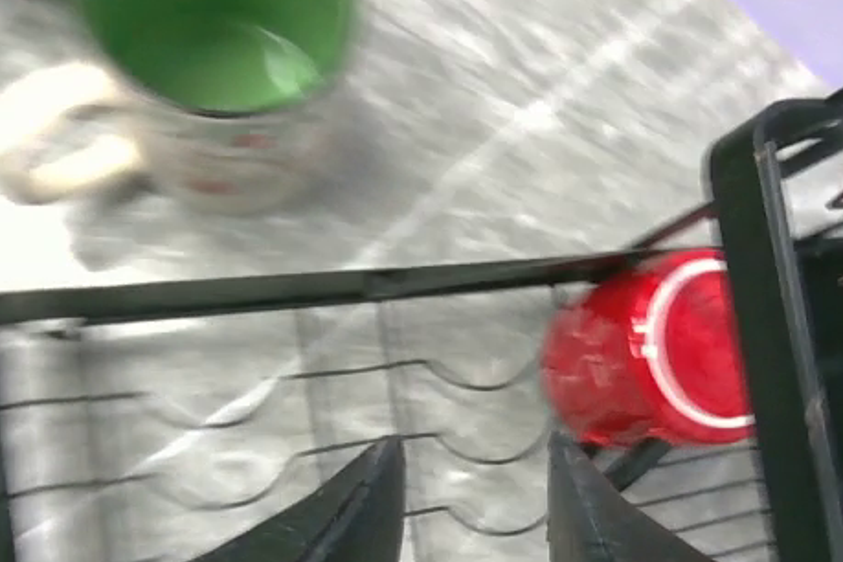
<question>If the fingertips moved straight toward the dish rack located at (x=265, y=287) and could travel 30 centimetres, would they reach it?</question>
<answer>Yes.</answer>
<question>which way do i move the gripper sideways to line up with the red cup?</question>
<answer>Right.</answer>
